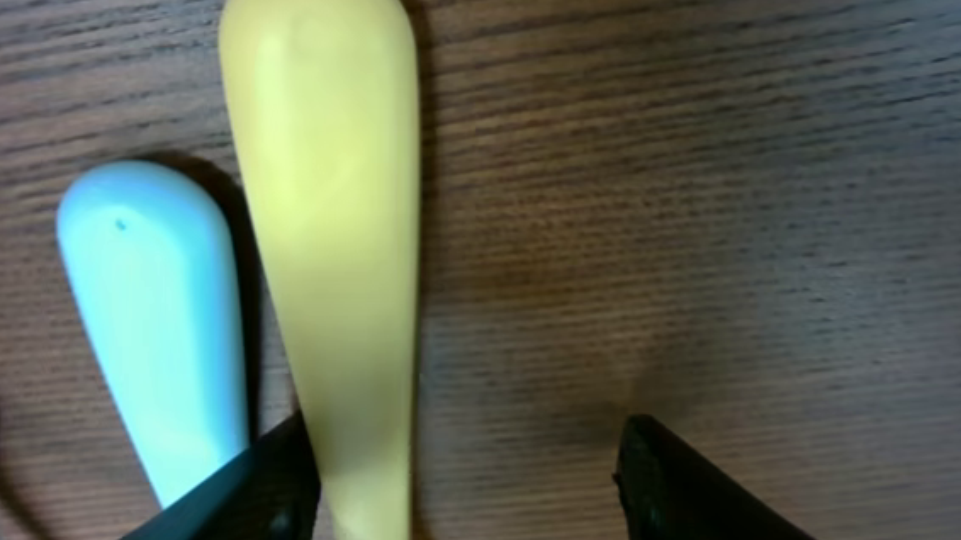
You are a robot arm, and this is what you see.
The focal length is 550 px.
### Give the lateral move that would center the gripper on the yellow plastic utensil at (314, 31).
left by 0.6 in

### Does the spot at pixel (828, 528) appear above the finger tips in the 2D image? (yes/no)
no

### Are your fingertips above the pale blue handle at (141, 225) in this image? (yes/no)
no

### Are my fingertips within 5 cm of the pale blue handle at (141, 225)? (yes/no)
no

